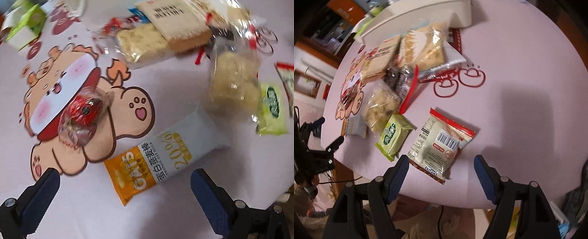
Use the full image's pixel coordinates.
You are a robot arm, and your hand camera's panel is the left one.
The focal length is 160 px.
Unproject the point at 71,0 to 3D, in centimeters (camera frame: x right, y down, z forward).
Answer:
(-12.3, -21.7, 19.8)

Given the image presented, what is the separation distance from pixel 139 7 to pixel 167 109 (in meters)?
0.16

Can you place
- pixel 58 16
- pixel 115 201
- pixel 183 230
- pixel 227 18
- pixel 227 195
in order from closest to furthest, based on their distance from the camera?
pixel 227 195
pixel 183 230
pixel 115 201
pixel 227 18
pixel 58 16

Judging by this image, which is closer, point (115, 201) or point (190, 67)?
point (115, 201)

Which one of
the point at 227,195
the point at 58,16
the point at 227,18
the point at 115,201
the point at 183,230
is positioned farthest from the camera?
the point at 58,16

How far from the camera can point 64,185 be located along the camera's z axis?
174mm

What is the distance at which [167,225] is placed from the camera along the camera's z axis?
0.459 ft

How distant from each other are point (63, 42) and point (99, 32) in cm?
11.0

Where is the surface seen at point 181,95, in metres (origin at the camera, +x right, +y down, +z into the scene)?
(0.041, -0.028, 0.185)

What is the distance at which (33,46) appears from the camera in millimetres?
315

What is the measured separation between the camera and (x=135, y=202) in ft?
0.51

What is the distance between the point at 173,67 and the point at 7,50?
0.63 meters

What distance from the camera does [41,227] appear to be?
157 millimetres

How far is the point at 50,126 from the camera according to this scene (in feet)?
0.69

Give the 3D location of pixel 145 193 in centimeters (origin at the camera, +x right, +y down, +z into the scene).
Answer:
(0.0, 7.9, 15.6)

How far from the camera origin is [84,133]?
0.590 feet

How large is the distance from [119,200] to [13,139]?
24.1 cm

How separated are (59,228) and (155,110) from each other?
0.681 feet

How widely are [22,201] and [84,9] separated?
0.26 m

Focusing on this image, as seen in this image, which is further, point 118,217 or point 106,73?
point 106,73

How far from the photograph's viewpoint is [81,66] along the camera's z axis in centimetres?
23.5

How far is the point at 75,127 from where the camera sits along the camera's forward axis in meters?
0.17

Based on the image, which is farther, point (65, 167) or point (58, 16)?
point (58, 16)
